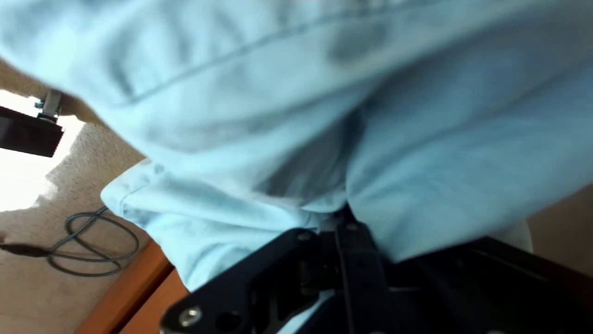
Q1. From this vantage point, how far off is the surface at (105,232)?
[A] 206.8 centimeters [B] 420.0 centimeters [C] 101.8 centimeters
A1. C

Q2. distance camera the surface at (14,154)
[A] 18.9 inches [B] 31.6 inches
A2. B

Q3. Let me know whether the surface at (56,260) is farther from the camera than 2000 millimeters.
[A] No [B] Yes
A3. A

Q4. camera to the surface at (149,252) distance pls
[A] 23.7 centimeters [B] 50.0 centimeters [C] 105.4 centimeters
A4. C

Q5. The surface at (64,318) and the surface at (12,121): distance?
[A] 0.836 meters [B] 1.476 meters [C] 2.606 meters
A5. A

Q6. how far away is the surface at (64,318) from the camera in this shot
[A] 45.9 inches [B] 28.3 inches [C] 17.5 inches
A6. A

